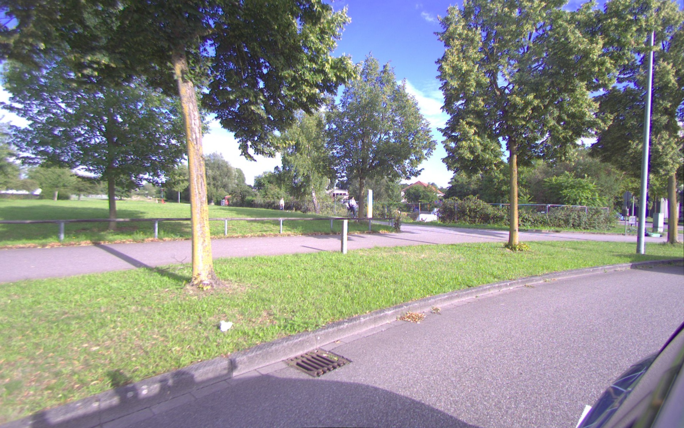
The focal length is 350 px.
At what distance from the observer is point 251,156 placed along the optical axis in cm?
836

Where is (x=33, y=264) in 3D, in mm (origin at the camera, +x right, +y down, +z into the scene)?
(-6016, 1035, 6994)

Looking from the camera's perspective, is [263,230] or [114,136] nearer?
[114,136]

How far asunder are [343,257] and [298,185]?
30.9 m

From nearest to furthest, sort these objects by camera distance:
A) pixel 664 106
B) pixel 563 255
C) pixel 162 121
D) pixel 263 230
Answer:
pixel 563 255, pixel 162 121, pixel 263 230, pixel 664 106

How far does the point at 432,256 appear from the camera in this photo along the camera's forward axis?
1001cm

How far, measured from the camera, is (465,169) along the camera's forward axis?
10109 mm

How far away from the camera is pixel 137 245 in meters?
9.74

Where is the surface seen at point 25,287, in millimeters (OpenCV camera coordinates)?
(-4730, 1134, 5370)

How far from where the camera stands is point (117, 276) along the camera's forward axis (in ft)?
20.4

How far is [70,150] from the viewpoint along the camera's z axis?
1017cm

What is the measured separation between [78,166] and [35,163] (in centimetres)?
161

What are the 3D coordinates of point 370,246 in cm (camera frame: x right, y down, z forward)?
(108, 116, 1161)

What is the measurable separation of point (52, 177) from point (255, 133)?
6968 centimetres

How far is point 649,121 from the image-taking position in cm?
1465

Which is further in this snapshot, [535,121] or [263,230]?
[263,230]

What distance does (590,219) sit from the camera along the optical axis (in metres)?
27.7

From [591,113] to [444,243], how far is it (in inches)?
239

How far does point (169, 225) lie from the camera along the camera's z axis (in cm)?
1413

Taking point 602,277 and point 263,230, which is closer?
point 602,277

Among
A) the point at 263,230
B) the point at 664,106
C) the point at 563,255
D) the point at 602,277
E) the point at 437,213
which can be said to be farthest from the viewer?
the point at 437,213

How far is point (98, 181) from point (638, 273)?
54.7 ft

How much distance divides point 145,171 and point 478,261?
33.0ft
